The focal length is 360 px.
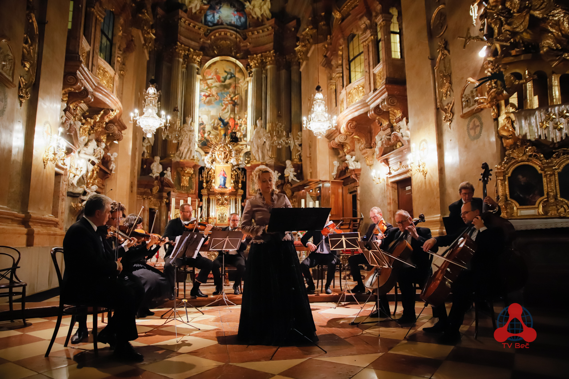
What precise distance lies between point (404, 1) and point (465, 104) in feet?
13.1

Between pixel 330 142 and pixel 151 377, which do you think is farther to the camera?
pixel 330 142

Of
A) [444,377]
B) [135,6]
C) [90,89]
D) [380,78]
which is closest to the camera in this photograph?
[444,377]

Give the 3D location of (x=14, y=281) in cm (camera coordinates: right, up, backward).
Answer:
(-338, -116, -447)

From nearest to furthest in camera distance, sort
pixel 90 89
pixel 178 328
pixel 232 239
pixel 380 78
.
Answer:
1. pixel 178 328
2. pixel 232 239
3. pixel 90 89
4. pixel 380 78

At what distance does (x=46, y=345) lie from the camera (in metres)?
3.40

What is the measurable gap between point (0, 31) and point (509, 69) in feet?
26.8

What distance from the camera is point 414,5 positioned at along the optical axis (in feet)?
29.6

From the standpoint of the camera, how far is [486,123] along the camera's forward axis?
6660 mm

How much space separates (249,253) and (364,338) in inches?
56.6

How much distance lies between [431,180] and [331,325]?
16.8 ft

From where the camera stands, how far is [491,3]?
6.15m

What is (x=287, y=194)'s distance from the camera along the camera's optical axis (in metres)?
17.1

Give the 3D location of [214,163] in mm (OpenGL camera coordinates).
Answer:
(-3318, 1251, -17062)

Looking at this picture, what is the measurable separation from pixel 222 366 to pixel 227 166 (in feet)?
48.7

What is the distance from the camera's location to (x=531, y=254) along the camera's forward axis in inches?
213

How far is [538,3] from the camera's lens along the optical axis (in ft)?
18.6

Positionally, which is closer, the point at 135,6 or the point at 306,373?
the point at 306,373

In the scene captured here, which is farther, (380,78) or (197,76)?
(197,76)

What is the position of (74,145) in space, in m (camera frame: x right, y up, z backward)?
(-5.47, 1.15, -9.29)

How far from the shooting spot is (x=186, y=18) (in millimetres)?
18141

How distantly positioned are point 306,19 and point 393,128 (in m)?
8.19

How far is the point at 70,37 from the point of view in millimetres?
8195
